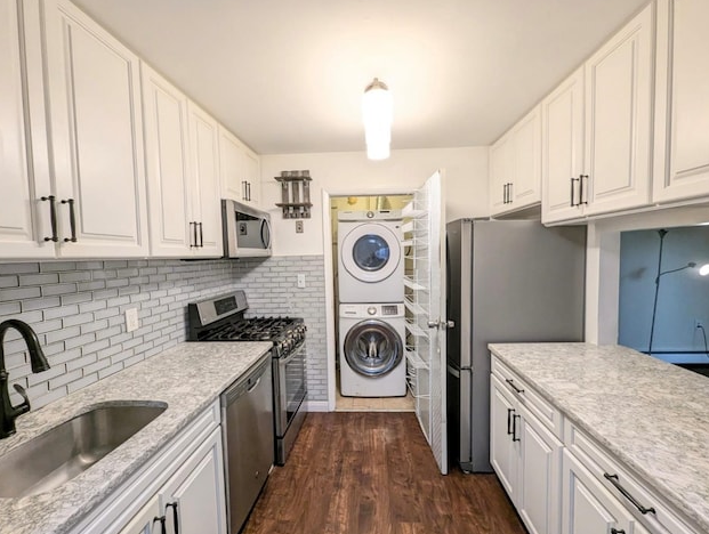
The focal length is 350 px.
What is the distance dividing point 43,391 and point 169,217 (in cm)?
87

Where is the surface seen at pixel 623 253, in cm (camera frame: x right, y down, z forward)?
(159, -8, 204)

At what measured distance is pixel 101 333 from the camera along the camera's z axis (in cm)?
164

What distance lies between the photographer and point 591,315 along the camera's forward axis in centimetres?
209

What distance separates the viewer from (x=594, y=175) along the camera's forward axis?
64.0 inches

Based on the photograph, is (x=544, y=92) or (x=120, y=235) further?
(x=544, y=92)

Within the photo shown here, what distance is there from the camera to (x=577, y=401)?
133 cm

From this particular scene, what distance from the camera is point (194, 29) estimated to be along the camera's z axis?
1.41 m

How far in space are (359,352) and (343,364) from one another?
204 millimetres

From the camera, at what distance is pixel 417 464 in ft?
7.86

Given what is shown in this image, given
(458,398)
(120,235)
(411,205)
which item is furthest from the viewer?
(411,205)

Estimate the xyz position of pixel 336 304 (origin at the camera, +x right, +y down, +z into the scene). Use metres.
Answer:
(-0.23, 0.47, 4.38)

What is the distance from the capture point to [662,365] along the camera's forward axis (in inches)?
65.3

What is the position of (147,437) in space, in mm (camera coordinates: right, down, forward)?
(-649, 537, 1102)

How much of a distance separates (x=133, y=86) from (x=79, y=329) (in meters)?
1.08

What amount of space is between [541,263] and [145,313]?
2357mm

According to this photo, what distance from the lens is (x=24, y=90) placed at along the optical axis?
1035mm

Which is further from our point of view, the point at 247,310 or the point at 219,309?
the point at 247,310

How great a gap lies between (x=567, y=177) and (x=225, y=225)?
2.06 meters

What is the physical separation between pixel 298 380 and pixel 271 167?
1.89 meters

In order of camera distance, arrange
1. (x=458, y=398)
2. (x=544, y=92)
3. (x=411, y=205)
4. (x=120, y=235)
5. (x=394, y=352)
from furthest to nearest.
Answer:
1. (x=394, y=352)
2. (x=411, y=205)
3. (x=458, y=398)
4. (x=544, y=92)
5. (x=120, y=235)

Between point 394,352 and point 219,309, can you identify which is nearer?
point 219,309

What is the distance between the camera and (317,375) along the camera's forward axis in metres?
3.22
